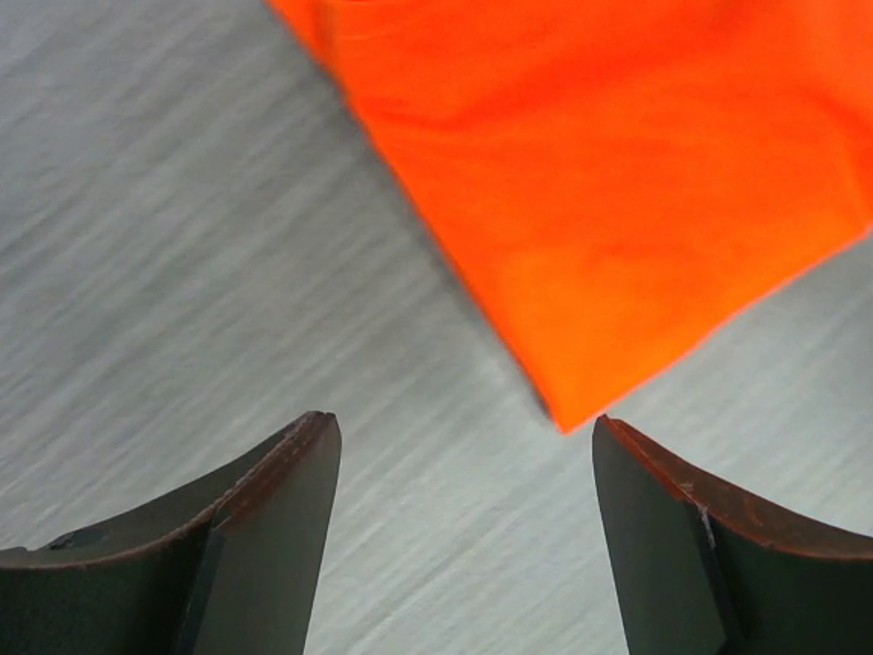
Operator: Side offset from my fingertips to the orange cloth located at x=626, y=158? Use centimeters. Round it.
Robot: right by 6 centimeters
Operator: By how much should the gripper move forward to bring its tips level with the orange cloth? Use centimeters. Round it.
Robot: 10 centimeters
